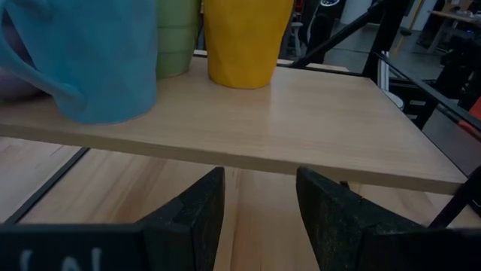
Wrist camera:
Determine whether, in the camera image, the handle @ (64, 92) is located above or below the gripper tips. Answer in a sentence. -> In the camera image, the handle @ (64, 92) is above the gripper tips.
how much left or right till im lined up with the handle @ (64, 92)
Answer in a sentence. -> Centering the tool tip on the handle @ (64, 92) calls for a sideways translation of 4.8 inches left.
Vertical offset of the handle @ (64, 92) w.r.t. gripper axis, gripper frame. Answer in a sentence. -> The tool-frame vertical offset from the gripper line to the handle @ (64, 92) comes out to 1.2 inches up.
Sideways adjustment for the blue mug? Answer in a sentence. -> The TCP must translate sideways to align with the blue mug, by 3.9 inches left.
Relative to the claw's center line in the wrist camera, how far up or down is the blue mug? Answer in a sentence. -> Looking through the wrist camera, the vertical separation between the gripper's forward line and the blue mug is 2.4 inches up.
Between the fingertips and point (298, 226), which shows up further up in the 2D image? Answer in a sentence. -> The fingertips are further up in the 2D image.
